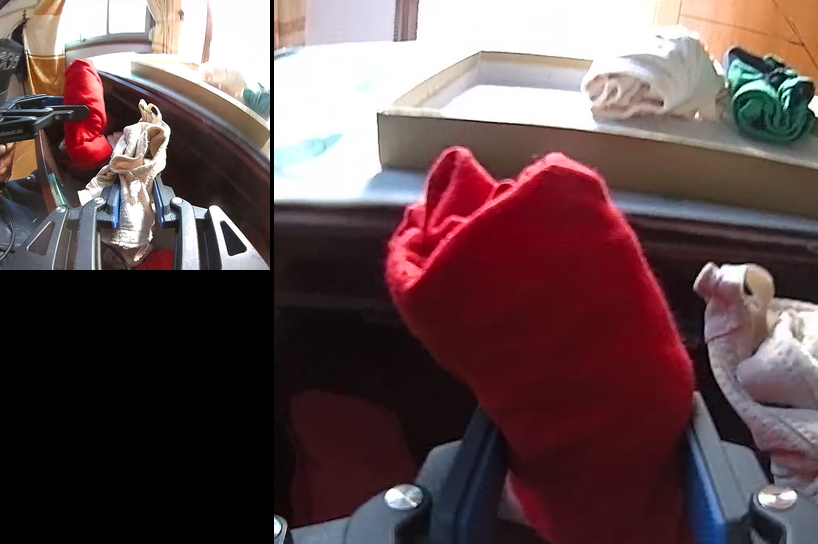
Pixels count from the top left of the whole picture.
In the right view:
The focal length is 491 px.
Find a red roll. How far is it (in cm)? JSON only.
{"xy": [543, 375], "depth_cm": 9.6}
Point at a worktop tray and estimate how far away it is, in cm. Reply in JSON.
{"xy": [646, 156], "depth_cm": 22.8}
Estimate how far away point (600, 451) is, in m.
0.101
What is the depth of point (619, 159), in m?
0.229
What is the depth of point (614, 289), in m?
0.097
